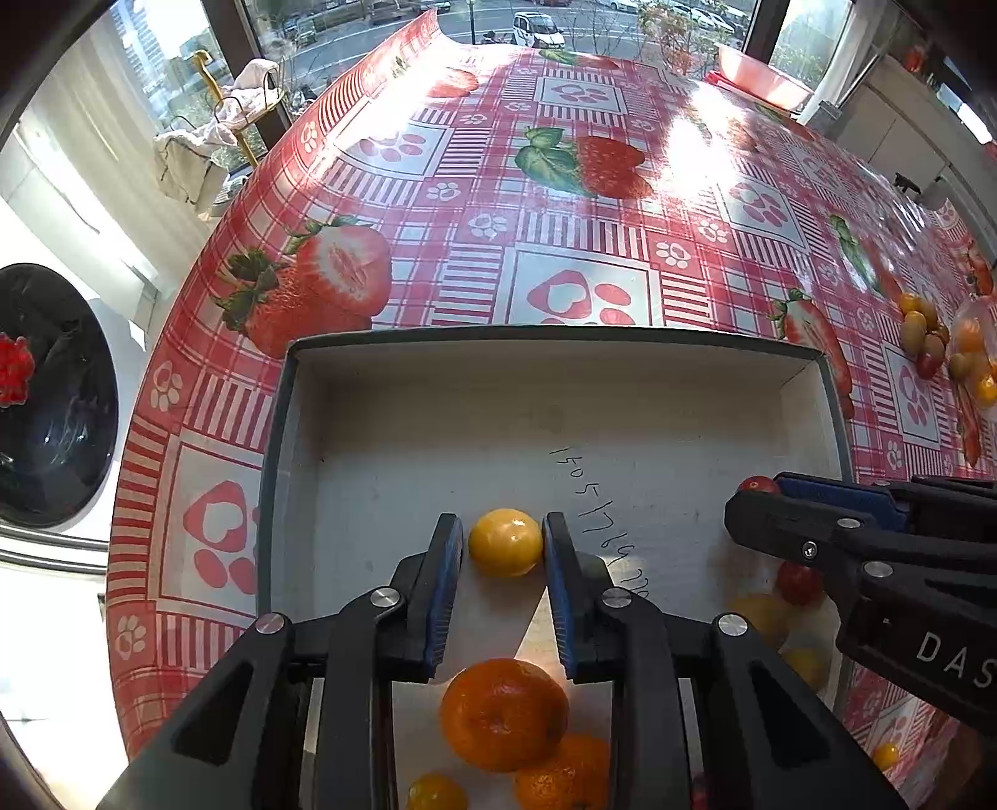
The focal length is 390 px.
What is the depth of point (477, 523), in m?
0.118
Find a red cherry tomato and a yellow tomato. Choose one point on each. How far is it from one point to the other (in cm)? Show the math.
Red cherry tomato: pixel (797, 583), depth ≈ 10.6 cm
Yellow tomato: pixel (503, 541), depth ≈ 11.1 cm
Difference across the image ≈ 11.6 cm
Depth difference = 11.1 − 10.6 = 0.5 cm
Total distance = √(difference across the image² + depth difference²) = √(11.6² + 0.5²) = 11.6 cm
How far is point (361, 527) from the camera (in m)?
0.130
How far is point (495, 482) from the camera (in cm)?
13.4
